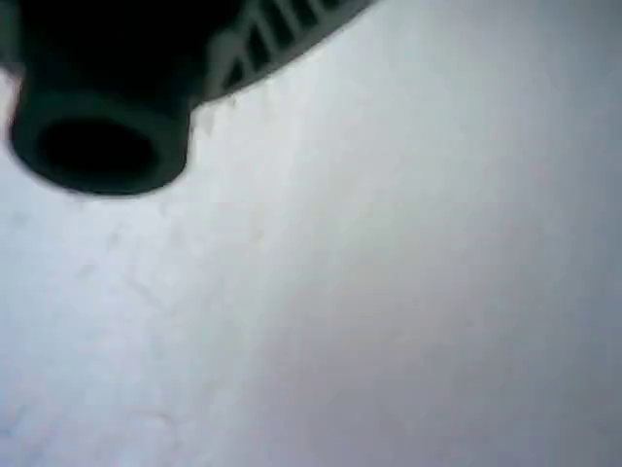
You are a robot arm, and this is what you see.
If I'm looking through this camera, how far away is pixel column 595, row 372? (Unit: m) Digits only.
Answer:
0.258
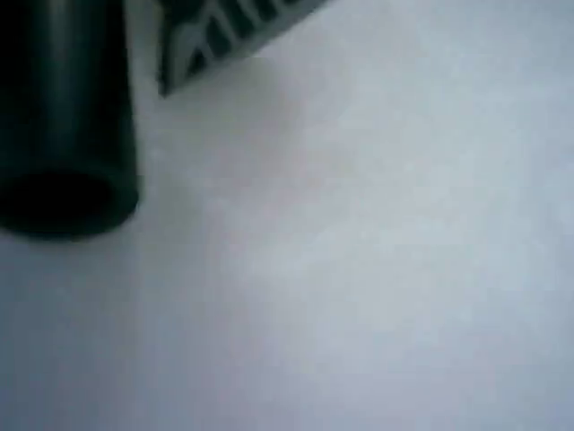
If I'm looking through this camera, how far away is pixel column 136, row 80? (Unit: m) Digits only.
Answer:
0.131
